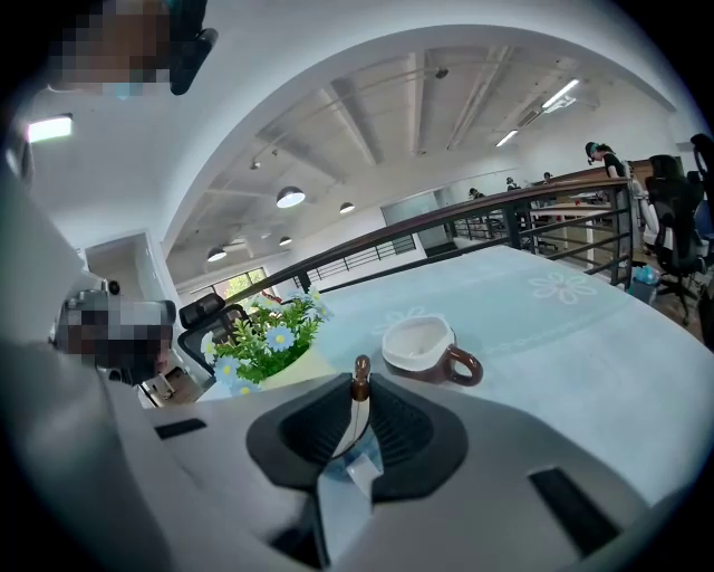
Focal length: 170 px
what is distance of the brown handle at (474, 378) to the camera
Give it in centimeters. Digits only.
15.2

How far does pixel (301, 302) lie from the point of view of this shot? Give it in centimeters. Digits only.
25.6

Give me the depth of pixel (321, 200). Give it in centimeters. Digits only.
599.8

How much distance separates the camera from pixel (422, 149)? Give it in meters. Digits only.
4.745

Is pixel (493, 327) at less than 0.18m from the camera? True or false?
false

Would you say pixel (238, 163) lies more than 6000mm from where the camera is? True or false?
false

